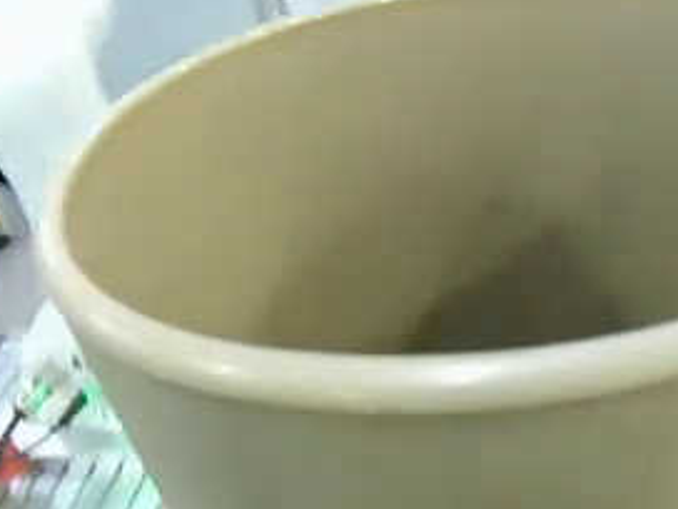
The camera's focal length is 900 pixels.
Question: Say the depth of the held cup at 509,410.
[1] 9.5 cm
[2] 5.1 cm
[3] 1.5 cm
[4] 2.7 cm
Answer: 2

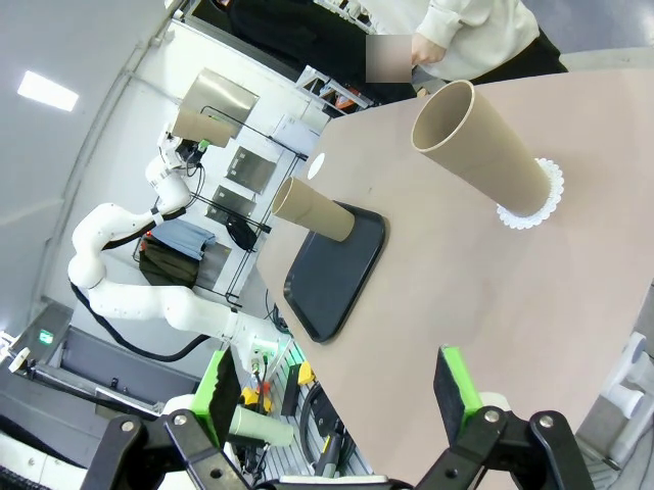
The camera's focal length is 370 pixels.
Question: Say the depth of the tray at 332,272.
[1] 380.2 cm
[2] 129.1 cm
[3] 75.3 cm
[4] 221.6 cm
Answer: 3

